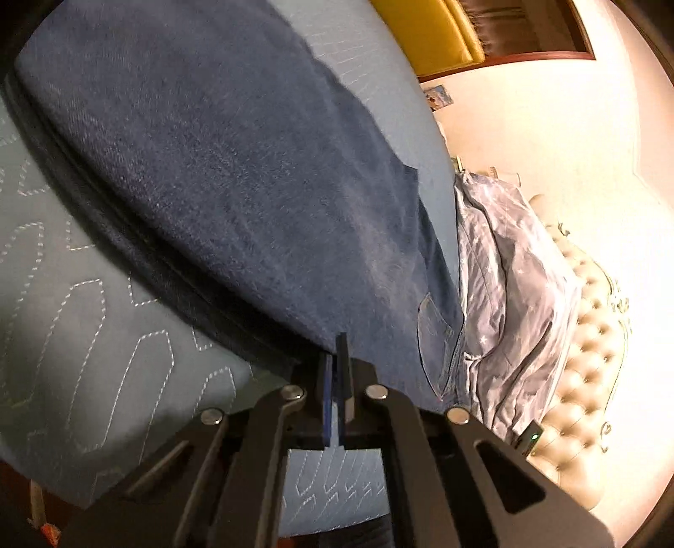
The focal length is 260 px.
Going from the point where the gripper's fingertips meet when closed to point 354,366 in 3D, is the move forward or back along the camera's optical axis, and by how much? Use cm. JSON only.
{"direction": "back", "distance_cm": 3.7}

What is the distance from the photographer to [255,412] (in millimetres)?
62

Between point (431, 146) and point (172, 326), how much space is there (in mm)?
974

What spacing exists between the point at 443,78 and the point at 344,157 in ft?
6.947

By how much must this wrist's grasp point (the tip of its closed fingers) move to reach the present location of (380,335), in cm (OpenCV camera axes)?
(3.4, 0.9, 7.0)

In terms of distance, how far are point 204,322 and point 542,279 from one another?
918 mm

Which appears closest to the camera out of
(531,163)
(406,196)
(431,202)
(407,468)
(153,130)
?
(407,468)

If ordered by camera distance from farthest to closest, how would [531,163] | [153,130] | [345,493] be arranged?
[531,163] → [345,493] → [153,130]

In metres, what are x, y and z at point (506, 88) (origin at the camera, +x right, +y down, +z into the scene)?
(1.328, -1.503, 1.309)

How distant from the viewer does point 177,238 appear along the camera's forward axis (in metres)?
0.069

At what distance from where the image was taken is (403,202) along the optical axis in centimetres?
28.0

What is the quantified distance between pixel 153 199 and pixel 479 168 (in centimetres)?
246.2

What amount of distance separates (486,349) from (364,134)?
70.9cm

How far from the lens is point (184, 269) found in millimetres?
80

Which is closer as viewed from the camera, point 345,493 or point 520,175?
point 345,493

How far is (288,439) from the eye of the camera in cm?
6.1

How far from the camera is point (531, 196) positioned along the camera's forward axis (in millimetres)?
1809

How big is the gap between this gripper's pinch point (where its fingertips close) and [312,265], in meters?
0.046

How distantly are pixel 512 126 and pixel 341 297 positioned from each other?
7.695ft

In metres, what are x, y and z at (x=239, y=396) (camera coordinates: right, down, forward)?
(-0.044, 0.053, 0.104)

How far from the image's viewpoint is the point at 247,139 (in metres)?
0.105

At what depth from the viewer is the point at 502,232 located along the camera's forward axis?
84.1cm

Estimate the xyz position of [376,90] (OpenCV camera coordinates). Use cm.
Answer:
(7.3, -35.1, 39.0)

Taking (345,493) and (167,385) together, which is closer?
(167,385)

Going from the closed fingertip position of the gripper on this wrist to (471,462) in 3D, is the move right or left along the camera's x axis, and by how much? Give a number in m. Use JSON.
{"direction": "right", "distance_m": 0.029}

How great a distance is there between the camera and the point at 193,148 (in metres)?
0.079

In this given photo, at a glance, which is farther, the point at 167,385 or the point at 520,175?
the point at 520,175
